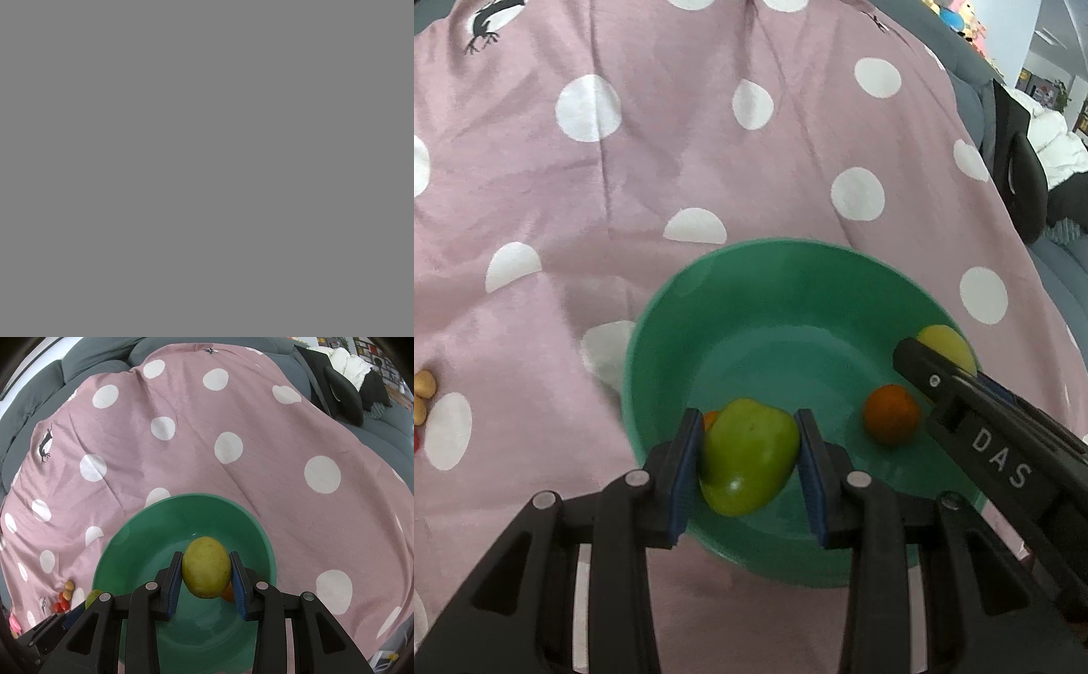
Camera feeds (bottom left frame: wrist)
Based on this photo, what's the distance between the yellow fruit near (206,567) and the spot at (305,597)? Answer in millimetres. No need to be exact. Leave out the unit.
61
Any idea how far the spot at (246,436) is from the spot at (189,517)? Answer in millimetres. No need to be exact. Leave out the unit.
199
Is the yellow fruit near (206,567) further back in the scene than the spot at (144,426)? Answer yes or no.
No.
